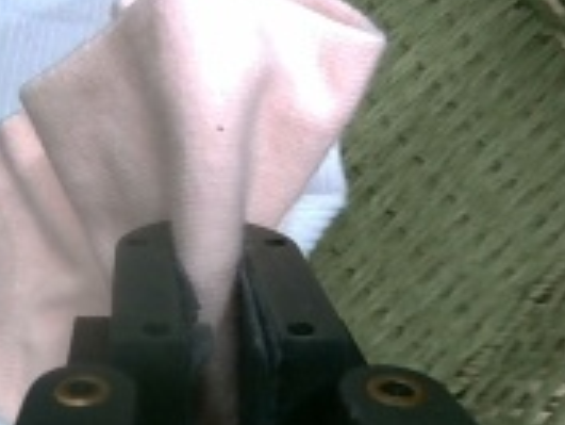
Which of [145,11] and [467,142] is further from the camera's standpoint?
[467,142]

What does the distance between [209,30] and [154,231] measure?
0.032m

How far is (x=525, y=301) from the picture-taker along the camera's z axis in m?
0.283

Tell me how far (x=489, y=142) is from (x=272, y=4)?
0.206 m

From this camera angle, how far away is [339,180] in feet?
0.798

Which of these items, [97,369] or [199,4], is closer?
[97,369]

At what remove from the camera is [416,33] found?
0.286 m

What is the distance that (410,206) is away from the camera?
0.269 m

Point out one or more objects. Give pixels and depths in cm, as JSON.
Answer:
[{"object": "soft pink cloth sock", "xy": [177, 142], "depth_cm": 9.7}]

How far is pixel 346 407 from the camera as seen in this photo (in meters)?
0.071

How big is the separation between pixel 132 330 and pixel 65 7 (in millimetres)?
168

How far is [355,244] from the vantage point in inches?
10.07

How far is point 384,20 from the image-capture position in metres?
0.281

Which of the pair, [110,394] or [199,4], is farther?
[199,4]

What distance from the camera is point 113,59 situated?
104 millimetres

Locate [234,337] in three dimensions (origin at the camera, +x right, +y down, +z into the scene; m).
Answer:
(-0.007, 0.018, 0.100)

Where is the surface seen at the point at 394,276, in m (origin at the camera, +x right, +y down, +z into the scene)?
(0.038, 0.023, 0.260)

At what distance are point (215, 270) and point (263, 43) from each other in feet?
0.108
